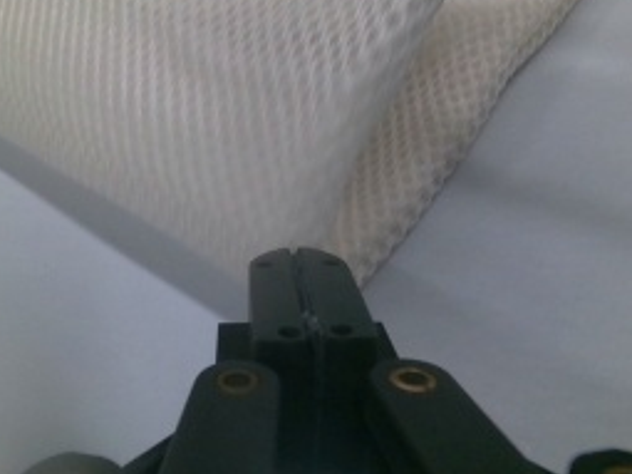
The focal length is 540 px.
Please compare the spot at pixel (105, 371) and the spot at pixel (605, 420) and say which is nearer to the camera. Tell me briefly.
Closer: the spot at pixel (605, 420)
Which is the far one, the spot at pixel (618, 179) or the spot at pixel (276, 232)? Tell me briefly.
The spot at pixel (618, 179) lies farther out.
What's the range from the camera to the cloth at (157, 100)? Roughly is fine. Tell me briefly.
Somewhere near 0.12m.
